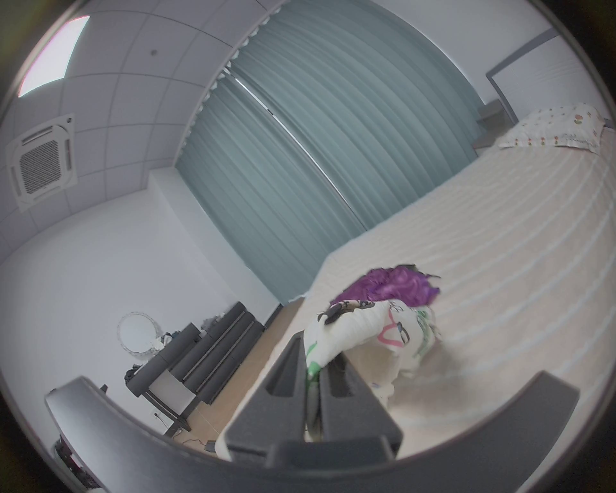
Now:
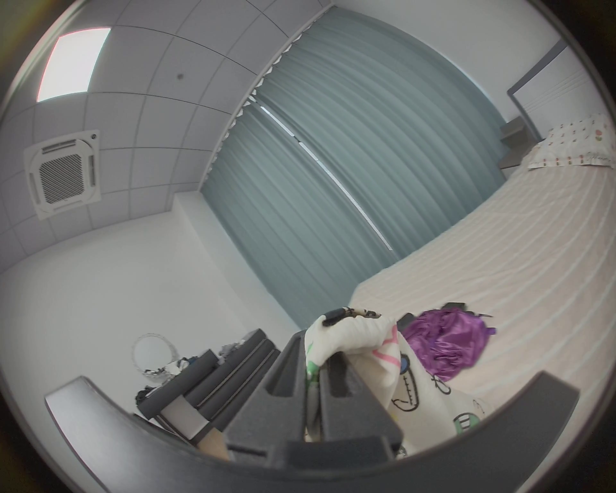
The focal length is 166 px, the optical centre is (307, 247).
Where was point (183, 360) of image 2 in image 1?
[166, 335]
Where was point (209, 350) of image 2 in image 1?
[191, 324]
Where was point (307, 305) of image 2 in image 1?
[283, 276]
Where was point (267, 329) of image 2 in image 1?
[246, 301]
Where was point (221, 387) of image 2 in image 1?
[203, 359]
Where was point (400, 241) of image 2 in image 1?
[369, 212]
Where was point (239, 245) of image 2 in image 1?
[215, 220]
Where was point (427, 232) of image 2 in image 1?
[395, 204]
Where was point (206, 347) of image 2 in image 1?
[187, 321]
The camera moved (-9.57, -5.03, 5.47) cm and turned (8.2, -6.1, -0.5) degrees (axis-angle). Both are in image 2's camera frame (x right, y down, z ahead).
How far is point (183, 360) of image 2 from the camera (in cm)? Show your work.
Same point in image 1: (166, 335)
Lens distortion: too large to triangulate
Estimated depth ≈ 124.3 cm
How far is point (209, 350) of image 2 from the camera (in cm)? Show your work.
Same point in image 1: (191, 324)
Lens distortion: too large to triangulate
Estimated depth ≈ 139.7 cm
